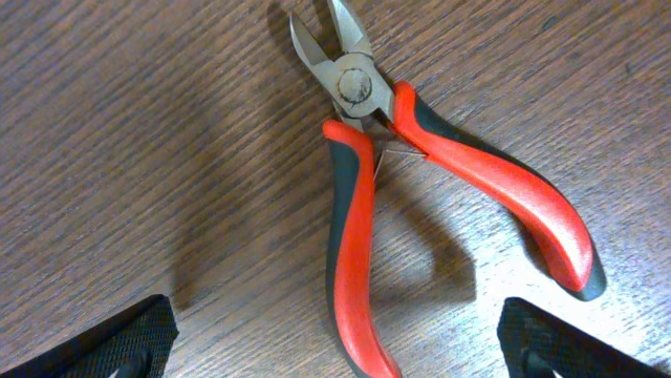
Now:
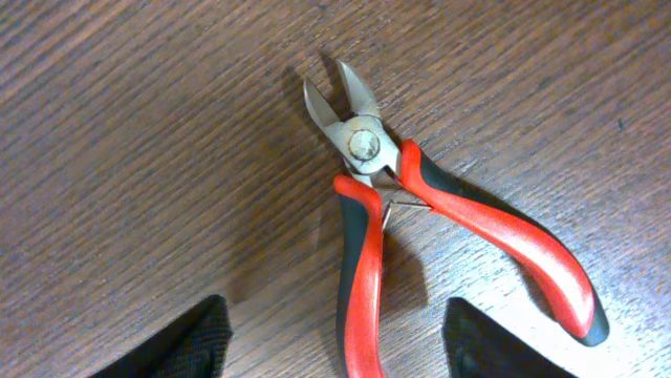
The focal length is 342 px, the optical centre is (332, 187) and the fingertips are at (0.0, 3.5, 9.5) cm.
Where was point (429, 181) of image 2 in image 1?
[424, 125]
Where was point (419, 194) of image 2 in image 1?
[414, 140]
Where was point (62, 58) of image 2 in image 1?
out of view
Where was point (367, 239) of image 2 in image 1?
[358, 187]
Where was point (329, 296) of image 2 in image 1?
[319, 252]
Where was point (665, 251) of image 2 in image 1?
[665, 206]
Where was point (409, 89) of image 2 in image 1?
[404, 29]
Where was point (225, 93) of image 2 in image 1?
[206, 32]
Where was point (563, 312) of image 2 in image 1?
[560, 266]
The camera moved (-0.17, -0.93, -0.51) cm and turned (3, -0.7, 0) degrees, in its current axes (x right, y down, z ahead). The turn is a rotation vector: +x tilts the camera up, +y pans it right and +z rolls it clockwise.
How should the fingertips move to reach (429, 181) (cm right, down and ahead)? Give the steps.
Match in image 1: (424, 125)
Lens distortion: small
Without the rotation = (424, 125) rotated by (-3, 0.7, 0) degrees = (428, 143)
Parallax in y = 143 - 181 = -38 px
Pixels from centre = 143 - 187 = -44 px
Depth = (focal length · move down - pixels from centre · move ahead) / parallax = (342 · (-0.93) - (-44) · (-0.51)) / (-38) = (-318.06 - 22.44) / (-38) = -340.5 / (-38) = 9.0 cm
Right of the camera = (x - centre x) · depth / focal length = (429 - 332) · 9.0 / 342 = 2.6 cm
Down from the camera = (y - centre y) · depth / focal length = (181 - 187) · 9.0 / 342 = -0.2 cm
Offset = (right, down, depth) - fingertips = (2.6, -0.2, 9.0) - (0.0, 3.5, 9.5) = (2.6, -3.7, -0.5) cm
Is that point where the fingertips would close? no
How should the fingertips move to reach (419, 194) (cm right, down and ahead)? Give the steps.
Match in image 1: (414, 140)
Lens distortion: small
Without the rotation = (414, 140) rotated by (-3, 0.7, 0) degrees = (418, 158)
Parallax in y = 158 - 194 = -36 px
Pixels from centre = 158 - 187 = -29 px
Depth = (focal length · move down - pixels from centre · move ahead) / parallax = (342 · (-0.93) - (-29) · (-0.51)) / (-36) = (-318.06 - 14.79) / (-36) = -332.85 / (-36) = 9.2 cm
Right of the camera = (x - centre x) · depth / focal length = (419 - 332) · 9.2 / 342 = 2.3 cm
Down from the camera = (y - centre y) · depth / focal length = (194 - 187) · 9.2 / 342 = 0.2 cm
Offset = (right, down, depth) - fingertips = (2.3, 0.2, 9.2) - (0.0, 3.5, 9.5) = (2.3, -3.3, -0.3) cm
Is that point where the fingertips would close? no
